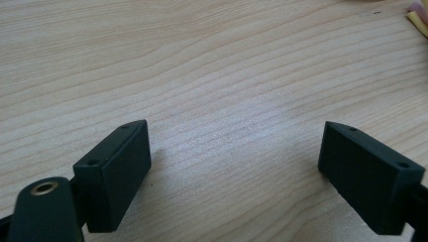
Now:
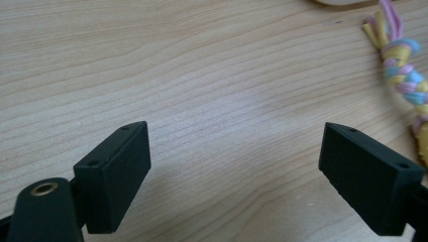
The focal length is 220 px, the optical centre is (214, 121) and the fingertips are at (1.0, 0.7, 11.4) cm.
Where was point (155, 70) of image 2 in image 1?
[175, 71]
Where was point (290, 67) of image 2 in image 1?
[325, 62]
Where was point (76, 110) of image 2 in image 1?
[91, 115]
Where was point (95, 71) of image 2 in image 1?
[112, 74]
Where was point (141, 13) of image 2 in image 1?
[160, 14]
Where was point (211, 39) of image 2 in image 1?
[234, 37]
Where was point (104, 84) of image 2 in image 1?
[121, 87]
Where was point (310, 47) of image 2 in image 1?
[346, 41]
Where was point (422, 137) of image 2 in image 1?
out of view
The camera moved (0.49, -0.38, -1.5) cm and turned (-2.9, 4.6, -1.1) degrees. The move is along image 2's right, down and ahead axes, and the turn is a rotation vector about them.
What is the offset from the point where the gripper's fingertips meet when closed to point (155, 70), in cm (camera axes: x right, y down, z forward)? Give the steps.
In image 1: (175, 71)
Lens distortion: small
Without the rotation = (175, 71) rotated by (2.9, -4.6, 1.1) degrees = (157, 57)
Disparity in y = 57 - 70 = -13 px
Pixels from centre = 57 - 121 = -64 px
Depth = (focal length * move down - pixels from centre * move ahead) / disparity = (220 * (-0.38) - (-64) * (-1.5)) / (-13) = (-83.6 - 96) / (-13) = -179.6 / (-13) = 13.8 cm
Right of the camera = (x - centre x) * depth / focal length = (155 - 214) * 13.8 / 220 = -3.7 cm
Down from the camera = (y - centre y) * depth / focal length = (70 - 121) * 13.8 / 220 = -3.2 cm
From the fingertips = (right, down, depth) - fingertips = (-3.7, -3.2, 13.8) - (1.0, 0.7, 11.4) = (-4.7, -3.9, 2.4) cm
Between the fingers? no
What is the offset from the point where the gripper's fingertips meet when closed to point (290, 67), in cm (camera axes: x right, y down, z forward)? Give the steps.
In image 1: (325, 62)
Lens distortion: small
Without the rotation = (325, 62) rotated by (2.9, -4.6, 1.1) degrees = (306, 54)
Disparity in x = 306 - 290 = 16 px
Pixels from centre = 306 - 214 = 92 px
Depth = (focal length * move right - pixels from centre * move ahead) / disparity = (220 * 0.49 - 92 * (-1.5)) / 16 = (107.8 - (-138)) / 16 = 245.8 / 16 = 15.4 cm
Right of the camera = (x - centre x) * depth / focal length = (290 - 214) * 15.4 / 220 = 5.3 cm
Down from the camera = (y - centre y) * depth / focal length = (67 - 121) * 15.4 / 220 = -3.8 cm
From the fingertips = (right, down, depth) - fingertips = (5.3, -3.8, 15.4) - (1.0, 0.7, 11.4) = (4.3, -4.5, 4.0) cm
Between the fingers? no
